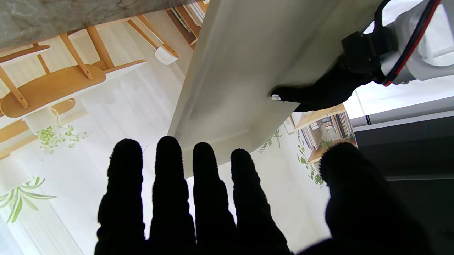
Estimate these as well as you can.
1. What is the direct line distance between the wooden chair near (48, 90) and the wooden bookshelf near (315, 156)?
Approx. 79.2 centimeters
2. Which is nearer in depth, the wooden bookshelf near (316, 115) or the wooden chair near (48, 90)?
The wooden chair
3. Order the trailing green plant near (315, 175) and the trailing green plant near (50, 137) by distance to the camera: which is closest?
The trailing green plant near (50, 137)
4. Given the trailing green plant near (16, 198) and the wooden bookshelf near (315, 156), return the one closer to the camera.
The trailing green plant
